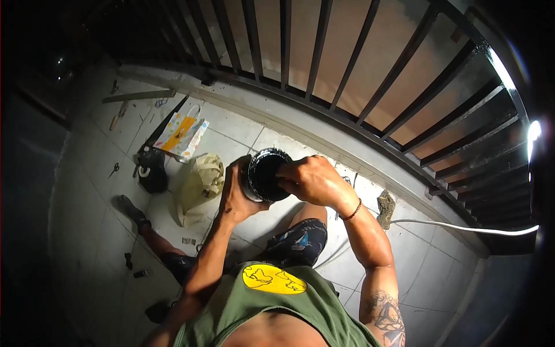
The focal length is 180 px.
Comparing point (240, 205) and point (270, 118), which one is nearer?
point (240, 205)

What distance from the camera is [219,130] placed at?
2.889ft

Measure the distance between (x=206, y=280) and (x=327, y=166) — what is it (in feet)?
1.082

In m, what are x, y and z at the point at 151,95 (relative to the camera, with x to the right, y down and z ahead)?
(-0.882, -0.617, 0.993)

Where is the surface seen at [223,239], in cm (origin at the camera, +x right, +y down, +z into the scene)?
(-9.5, 12.3, 34.0)

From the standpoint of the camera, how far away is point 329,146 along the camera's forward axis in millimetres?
745

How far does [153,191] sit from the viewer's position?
850mm

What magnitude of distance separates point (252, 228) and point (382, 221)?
63.7cm

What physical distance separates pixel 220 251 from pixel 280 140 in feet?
2.076

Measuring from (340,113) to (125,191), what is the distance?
128.0 cm

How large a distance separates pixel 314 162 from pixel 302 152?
59.3 centimetres

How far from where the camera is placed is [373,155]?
0.668m

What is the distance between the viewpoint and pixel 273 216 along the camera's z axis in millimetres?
794

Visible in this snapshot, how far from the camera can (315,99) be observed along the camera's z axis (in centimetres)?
57.7

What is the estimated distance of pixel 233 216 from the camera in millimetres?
340

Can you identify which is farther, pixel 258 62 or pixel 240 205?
pixel 258 62

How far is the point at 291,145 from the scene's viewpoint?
2.764 ft

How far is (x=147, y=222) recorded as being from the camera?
2.520 feet

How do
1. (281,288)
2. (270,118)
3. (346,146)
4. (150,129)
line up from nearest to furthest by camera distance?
(281,288) < (346,146) < (270,118) < (150,129)

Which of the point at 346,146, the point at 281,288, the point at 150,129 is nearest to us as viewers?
the point at 281,288

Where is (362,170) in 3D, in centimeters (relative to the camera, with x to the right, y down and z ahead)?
(43.4, -3.8, 76.1)

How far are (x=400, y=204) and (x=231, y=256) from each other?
0.853 meters

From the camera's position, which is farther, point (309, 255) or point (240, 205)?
point (309, 255)
